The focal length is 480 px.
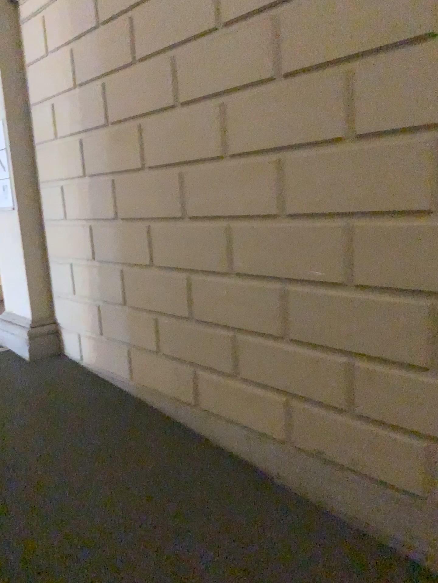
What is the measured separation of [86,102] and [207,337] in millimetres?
1748

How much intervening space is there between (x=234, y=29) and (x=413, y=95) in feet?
3.02

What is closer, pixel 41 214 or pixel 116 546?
pixel 116 546

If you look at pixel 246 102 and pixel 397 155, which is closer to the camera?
pixel 397 155

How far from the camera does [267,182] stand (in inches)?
85.3

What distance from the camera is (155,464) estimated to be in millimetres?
2484

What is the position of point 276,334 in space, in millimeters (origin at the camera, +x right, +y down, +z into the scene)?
(273, 235, 2281)

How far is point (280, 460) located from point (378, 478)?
1.72ft

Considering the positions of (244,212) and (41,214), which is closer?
(244,212)

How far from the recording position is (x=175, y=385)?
9.62ft

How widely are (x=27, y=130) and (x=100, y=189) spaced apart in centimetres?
100

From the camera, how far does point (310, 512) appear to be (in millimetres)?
2152

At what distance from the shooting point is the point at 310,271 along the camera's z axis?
6.81 ft

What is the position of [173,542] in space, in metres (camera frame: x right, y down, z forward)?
(-0.18, 1.06, 1.99)

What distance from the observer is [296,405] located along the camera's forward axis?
2.26 m

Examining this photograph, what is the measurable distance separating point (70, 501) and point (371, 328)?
5.07 ft

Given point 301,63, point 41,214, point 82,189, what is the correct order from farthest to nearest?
point 41,214 → point 82,189 → point 301,63

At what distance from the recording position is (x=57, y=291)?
391 cm

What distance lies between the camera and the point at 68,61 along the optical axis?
10.6 feet

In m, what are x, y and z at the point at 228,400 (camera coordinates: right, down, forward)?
(0.05, 0.63, 2.62)

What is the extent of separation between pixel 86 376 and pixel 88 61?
2146 millimetres

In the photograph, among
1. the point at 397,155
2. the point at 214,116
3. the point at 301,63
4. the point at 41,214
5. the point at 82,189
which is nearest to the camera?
the point at 397,155

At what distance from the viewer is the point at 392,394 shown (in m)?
1.88
